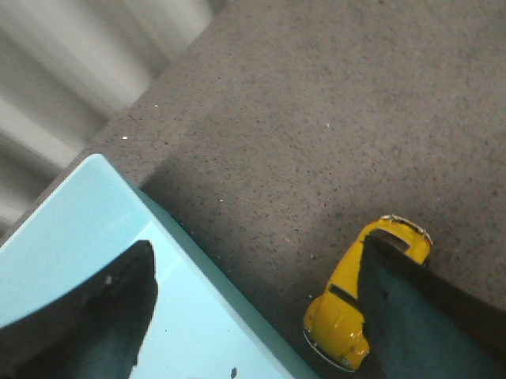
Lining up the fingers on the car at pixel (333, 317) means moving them 50 millimeters right and 95 millimeters down.
